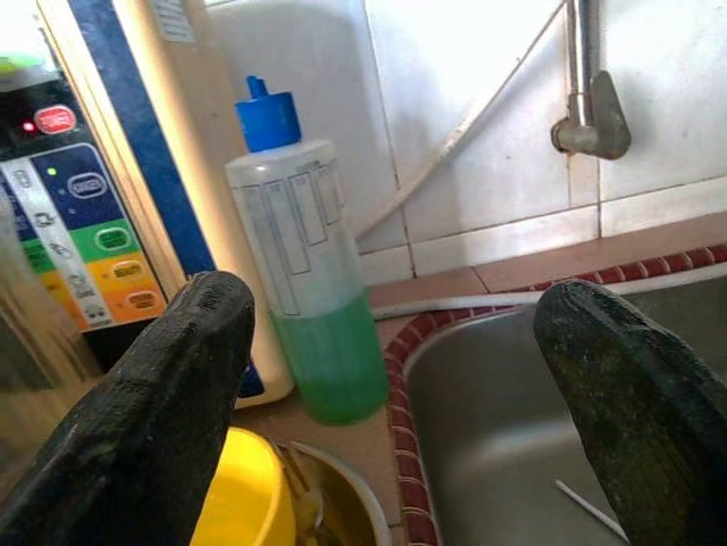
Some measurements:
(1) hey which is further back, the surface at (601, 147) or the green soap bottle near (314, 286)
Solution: surface at (601, 147)
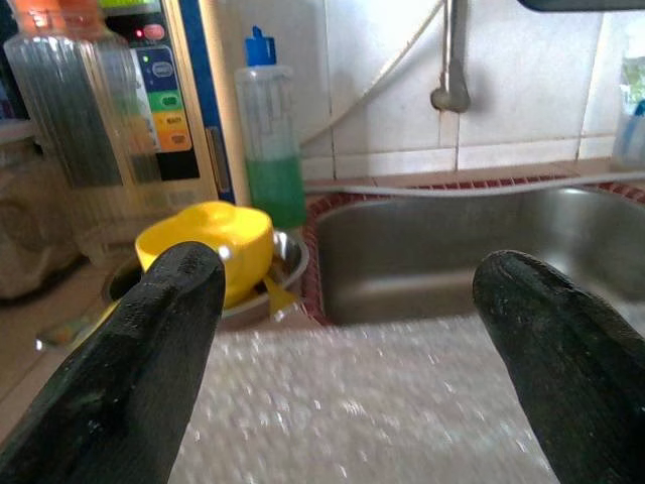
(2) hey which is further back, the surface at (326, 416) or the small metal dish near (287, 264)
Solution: small metal dish near (287, 264)
